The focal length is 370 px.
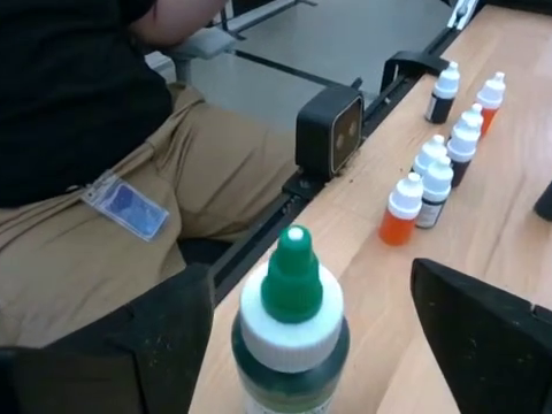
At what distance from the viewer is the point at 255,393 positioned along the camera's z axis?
0.108 metres

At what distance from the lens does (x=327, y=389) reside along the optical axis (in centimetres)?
10.5

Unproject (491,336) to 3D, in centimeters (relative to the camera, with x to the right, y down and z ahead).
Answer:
(4.1, 2.5, 7.1)

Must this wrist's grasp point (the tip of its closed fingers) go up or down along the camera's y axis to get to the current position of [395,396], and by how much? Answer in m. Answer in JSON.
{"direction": "down", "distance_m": 0.067}

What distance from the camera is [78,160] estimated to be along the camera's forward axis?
0.479 meters

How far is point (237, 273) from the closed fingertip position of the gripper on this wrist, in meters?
0.113

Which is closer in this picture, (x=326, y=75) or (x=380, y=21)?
(x=326, y=75)

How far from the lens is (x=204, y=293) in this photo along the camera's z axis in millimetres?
93

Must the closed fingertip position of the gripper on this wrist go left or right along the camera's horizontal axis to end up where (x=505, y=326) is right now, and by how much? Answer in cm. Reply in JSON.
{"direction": "right", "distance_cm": 3.0}

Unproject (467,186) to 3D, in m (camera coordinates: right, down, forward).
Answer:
(0.135, -0.014, 0.262)

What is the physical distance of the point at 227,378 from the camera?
0.175 meters

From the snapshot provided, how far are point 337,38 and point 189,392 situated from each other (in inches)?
101.38

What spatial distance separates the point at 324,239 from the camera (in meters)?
0.230

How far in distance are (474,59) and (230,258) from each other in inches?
13.91

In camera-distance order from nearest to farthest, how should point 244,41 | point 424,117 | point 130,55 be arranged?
point 424,117
point 130,55
point 244,41

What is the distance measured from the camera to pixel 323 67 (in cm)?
210.1

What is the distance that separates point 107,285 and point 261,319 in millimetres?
404

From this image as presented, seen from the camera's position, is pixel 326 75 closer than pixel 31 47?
No

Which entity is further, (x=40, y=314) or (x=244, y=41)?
(x=244, y=41)

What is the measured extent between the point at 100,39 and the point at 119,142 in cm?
12.9

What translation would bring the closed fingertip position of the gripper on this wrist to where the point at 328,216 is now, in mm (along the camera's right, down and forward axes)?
(22, -13, 135)

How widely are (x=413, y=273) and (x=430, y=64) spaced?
0.332 meters

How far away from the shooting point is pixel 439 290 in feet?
0.290

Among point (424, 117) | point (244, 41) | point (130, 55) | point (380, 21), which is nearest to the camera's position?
point (424, 117)

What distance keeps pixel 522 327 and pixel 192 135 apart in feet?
1.778

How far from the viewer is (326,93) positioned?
0.250 m

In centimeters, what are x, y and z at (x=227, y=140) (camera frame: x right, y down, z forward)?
(-7.2, -9.8, 55.5)
